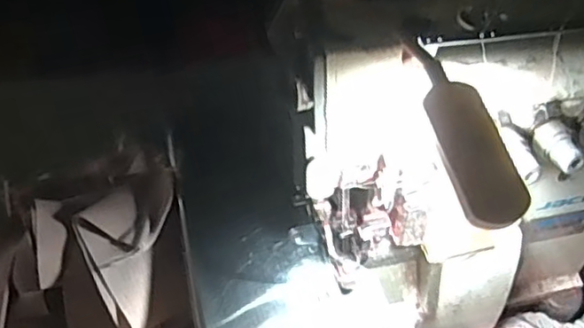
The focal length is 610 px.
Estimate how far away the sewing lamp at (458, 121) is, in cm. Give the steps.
Opposite edges: (408, 36), (505, 228)
Real span ≈ 10.6 cm
Span in the image = sqrt((505 - 408)^2 + (228 - 36)^2) = 215 px
Depth = focal length * real span / span in the image = 610 * 10.6 / 215 = 30.1 cm
